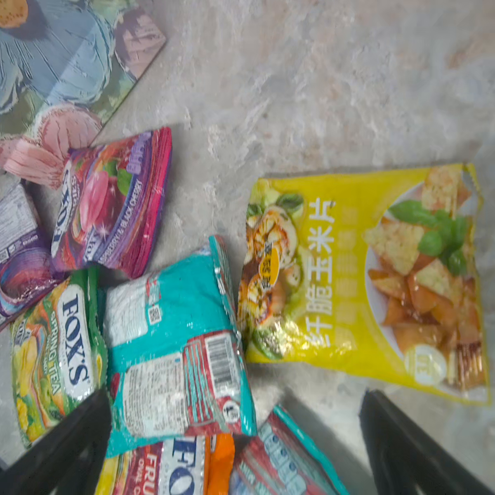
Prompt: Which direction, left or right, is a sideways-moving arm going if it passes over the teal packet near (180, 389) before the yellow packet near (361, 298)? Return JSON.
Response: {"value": "right"}

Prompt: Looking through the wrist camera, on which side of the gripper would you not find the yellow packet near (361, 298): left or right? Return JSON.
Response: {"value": "left"}

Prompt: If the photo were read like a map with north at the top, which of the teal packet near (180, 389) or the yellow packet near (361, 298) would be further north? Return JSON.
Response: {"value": "the yellow packet"}

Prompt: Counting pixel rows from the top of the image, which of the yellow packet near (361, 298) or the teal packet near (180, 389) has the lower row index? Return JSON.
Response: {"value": "the yellow packet"}

